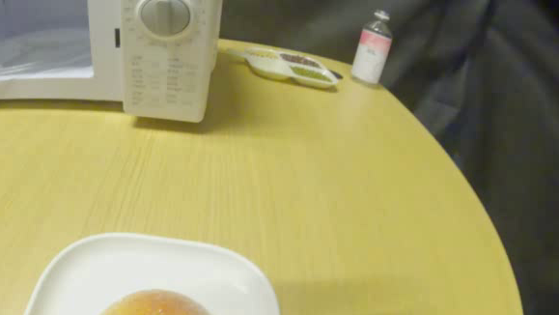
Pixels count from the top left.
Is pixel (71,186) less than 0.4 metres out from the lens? Yes
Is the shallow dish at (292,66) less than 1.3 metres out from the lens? Yes
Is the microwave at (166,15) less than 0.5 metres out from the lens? Yes
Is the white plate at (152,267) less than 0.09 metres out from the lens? No
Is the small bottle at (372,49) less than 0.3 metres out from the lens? No
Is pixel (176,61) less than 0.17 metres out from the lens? No
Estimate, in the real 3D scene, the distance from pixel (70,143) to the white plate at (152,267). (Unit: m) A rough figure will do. It comes to 0.17 metres.
